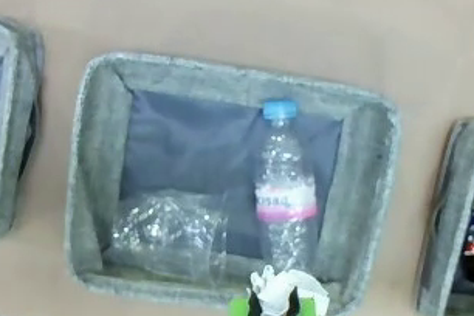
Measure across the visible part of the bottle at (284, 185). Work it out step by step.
Physical span ~ 5.6 cm
Endpoints: (256, 185), (315, 185)
Apparent span = 315 - 256 = 59 px
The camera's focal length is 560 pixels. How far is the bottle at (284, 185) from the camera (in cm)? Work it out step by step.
Distance = focal length * physical span / apparent span = 560 * 5.6 / 59 = 53.2 cm
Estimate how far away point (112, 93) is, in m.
0.532
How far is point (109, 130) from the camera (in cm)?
54.3
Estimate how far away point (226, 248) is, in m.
0.584
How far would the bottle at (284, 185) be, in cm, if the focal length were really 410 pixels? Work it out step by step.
Distance = focal length * physical span / apparent span = 410 * 5.6 / 59 = 38.9 cm
